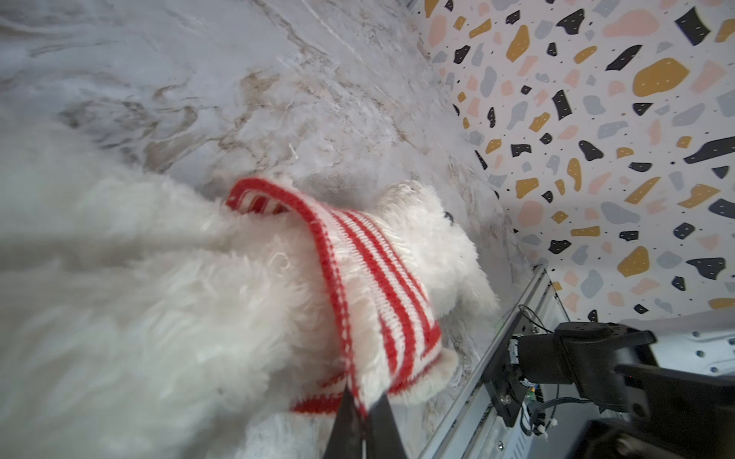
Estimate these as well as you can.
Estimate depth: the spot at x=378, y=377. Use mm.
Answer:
80mm.
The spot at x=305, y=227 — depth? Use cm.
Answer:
12.9cm.
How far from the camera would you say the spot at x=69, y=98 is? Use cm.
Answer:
16.9cm.
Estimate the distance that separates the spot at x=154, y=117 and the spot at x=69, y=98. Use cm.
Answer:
4.3cm.
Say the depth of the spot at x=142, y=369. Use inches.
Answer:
2.7in.
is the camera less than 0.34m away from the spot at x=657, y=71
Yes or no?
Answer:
No.
